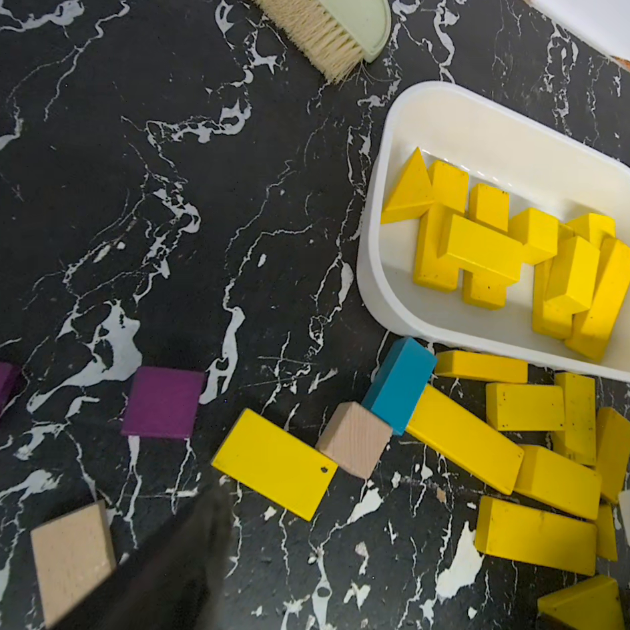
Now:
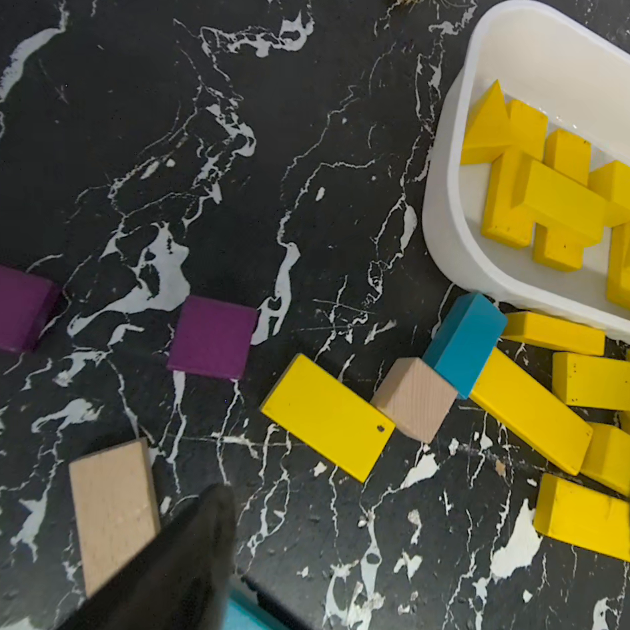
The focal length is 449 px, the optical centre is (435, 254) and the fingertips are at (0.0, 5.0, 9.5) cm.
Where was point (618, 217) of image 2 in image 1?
[536, 257]
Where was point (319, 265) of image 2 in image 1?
[263, 325]
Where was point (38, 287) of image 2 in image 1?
out of view
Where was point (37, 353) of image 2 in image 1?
out of view
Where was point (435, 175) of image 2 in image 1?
[365, 235]
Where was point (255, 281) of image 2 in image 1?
[204, 345]
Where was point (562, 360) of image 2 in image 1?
[493, 390]
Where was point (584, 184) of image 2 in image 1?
[504, 230]
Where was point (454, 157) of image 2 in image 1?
[374, 222]
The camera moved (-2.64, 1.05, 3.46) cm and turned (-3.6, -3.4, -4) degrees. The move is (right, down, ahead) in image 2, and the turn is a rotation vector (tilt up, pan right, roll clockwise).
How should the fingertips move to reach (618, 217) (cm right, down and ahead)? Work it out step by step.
Match in image 1: (536, 257)
Lens distortion: small
Corrected for the turn = (536, 257) rotated by (3.6, 3.4, 4) degrees = (565, 237)
Shift in x = 565 - 618 = -53 px
Pixels from centre = 565 - 435 = 130 px
Depth = (focal length * move right - pixels from centre * move ahead) / shift = (449 * (-2.64) - 130 * 3.46) / (-53) = (-1185.36 - 449.8) / (-53) = -1635.16 / (-53) = 30.9 cm
Right of the camera = (x - centre x) * depth / focal length = (618 - 435) * 30.9 / 449 = 12.6 cm
Down from the camera = (y - centre y) * depth / focal length = (217 - 254) * 30.9 / 449 = -2.5 cm
From the fingertips = (right, down, depth) - fingertips = (12.6, -2.5, 30.9) - (0.0, 5.0, 9.5) = (12.6, -7.5, 21.4) cm
Between the fingers? no
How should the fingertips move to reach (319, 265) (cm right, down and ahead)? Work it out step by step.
Match in image 1: (263, 325)
Lens distortion: small
Corrected for the turn = (263, 325) rotated by (3.6, 3.4, 4) degrees = (291, 284)
Shift in x = 291 - 319 = -28 px
Pixels from centre = 291 - 435 = -144 px
Depth = (focal length * move right - pixels from centre * move ahead) / shift = (449 * (-2.64) - (-144) * 3.46) / (-28) = (-1185.36 - (-498.24)) / (-28) = -687.12 / (-28) = 24.5 cm
Right of the camera = (x - centre x) * depth / focal length = (319 - 435) * 24.5 / 449 = -6.3 cm
Down from the camera = (y - centre y) * depth / focal length = (265 - 254) * 24.5 / 449 = 0.6 cm
From the fingertips = (right, down, depth) - fingertips = (-6.3, 0.6, 24.5) - (0.0, 5.0, 9.5) = (-6.3, -4.4, 15.0) cm
Between the fingers? no
